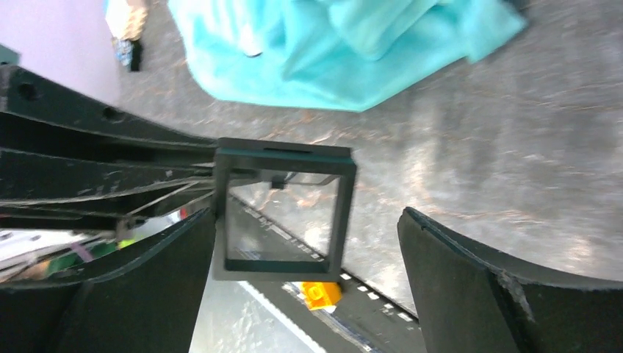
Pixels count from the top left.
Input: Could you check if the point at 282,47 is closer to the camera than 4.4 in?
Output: no
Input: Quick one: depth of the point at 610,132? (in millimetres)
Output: approximately 169 mm
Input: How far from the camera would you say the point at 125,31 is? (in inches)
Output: approximately 18.7 in
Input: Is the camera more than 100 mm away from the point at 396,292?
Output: yes
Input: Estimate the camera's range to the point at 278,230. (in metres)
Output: approximately 0.379 m
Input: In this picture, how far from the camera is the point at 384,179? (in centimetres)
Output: approximately 26.7 cm
